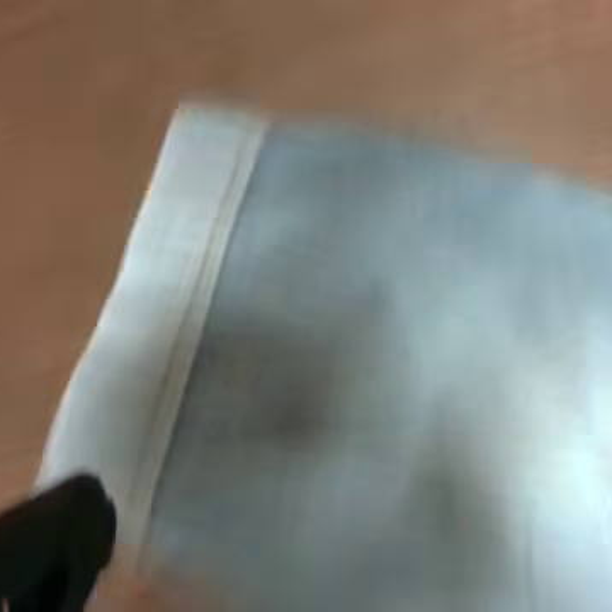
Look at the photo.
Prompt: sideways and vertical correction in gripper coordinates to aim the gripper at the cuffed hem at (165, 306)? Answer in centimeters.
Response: 8.2 cm to the left / 2.5 cm down.

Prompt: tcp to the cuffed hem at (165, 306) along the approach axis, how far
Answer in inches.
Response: 5.0 in.

